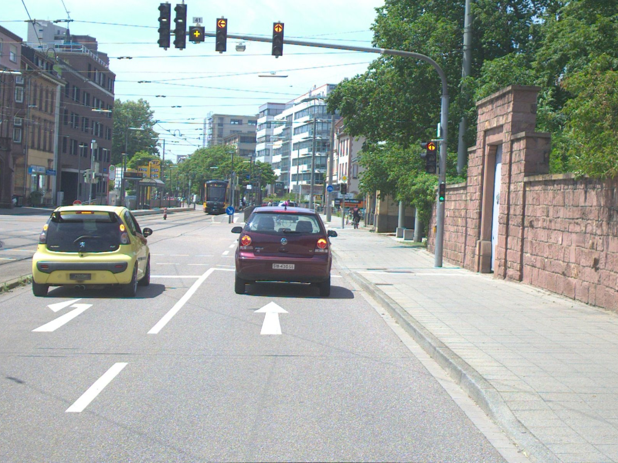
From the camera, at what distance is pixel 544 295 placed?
21217 mm

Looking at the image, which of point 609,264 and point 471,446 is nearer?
point 471,446

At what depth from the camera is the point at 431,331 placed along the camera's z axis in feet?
48.8

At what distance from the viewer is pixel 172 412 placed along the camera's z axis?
386 inches

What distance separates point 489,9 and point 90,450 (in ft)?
112

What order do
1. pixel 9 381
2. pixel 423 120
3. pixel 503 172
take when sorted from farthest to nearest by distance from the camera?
1. pixel 423 120
2. pixel 503 172
3. pixel 9 381

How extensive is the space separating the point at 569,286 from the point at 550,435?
13.2 meters

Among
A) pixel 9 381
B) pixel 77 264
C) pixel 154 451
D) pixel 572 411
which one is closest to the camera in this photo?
pixel 154 451

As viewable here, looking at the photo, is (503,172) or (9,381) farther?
(503,172)

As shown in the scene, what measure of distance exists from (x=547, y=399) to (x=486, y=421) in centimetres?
76

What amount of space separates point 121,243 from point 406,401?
11087mm

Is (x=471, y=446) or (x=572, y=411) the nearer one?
(x=471, y=446)

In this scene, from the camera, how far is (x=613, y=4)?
32608 mm

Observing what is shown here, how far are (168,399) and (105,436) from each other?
1773mm

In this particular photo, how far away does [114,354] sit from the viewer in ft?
43.5

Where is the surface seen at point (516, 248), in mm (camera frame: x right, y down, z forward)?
(4137, 339, 26334)

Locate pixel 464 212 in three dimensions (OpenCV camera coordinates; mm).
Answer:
(4204, -511, 35690)

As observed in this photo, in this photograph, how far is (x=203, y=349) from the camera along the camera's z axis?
45.5 feet

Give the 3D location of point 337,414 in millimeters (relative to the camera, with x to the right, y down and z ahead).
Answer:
(208, 1335, 9720)

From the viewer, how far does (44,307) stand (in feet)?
61.2

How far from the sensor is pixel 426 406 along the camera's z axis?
10.1 metres

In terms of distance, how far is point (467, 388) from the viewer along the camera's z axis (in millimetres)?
11151

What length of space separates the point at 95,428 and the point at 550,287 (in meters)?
15.3
